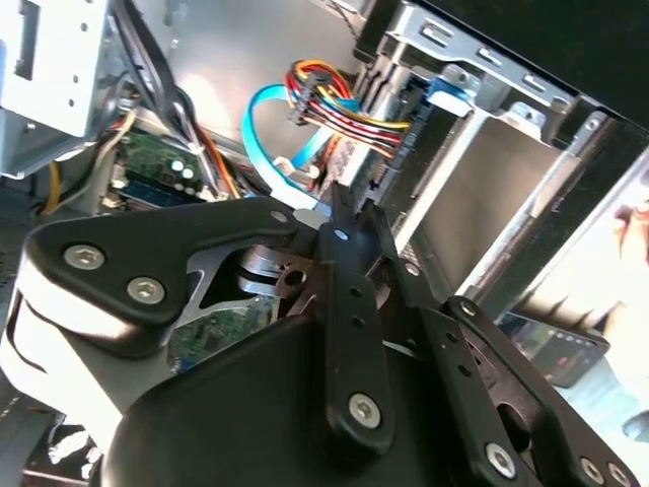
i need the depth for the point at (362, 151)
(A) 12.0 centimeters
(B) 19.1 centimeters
B
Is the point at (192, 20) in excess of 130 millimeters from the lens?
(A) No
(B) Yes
B
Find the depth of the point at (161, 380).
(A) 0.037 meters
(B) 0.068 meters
B
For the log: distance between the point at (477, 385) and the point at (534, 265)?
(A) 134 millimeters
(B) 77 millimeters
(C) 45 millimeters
A
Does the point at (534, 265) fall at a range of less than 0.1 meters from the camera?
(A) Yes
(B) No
B
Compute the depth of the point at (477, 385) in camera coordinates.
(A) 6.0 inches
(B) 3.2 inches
B
